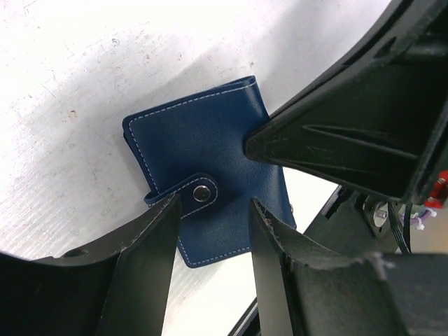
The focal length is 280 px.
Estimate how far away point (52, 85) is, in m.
0.129
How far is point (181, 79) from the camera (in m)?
0.163
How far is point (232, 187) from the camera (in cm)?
16.1
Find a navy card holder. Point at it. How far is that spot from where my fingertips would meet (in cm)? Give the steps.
Where the fingertips would meet: pixel (213, 202), depth ≈ 14.9 cm
Navy card holder: pixel (185, 141), depth ≈ 14.8 cm
Ahead = object depth - fingertip depth = 14.8 - 14.9 = -0.1 cm
Right of the fingertips ≈ -1.5 cm
Down from the fingertips ≈ -3.3 cm
Total distance = sqrt(ahead^2 + right^2 + down^2) = sqrt((-0.1)^2 + (-1.5)^2 + (-3.3)^2) = 3.6 cm
